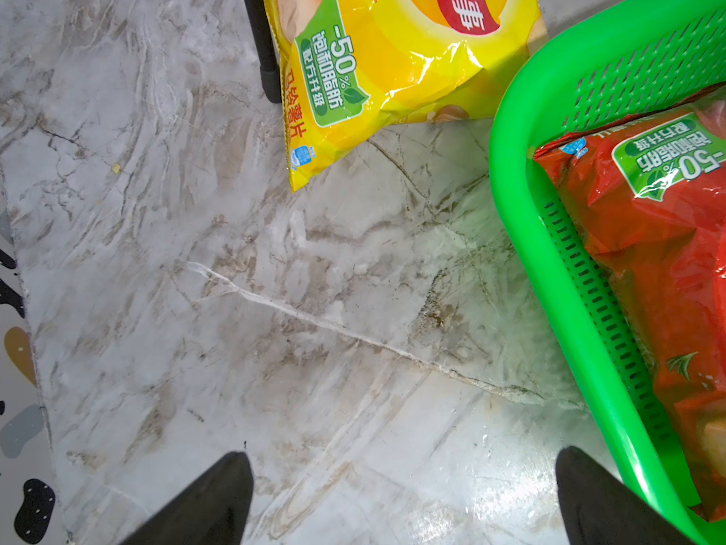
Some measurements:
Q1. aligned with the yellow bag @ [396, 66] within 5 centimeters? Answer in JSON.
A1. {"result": false}

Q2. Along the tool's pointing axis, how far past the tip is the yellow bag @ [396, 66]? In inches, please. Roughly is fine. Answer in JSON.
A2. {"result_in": 6}

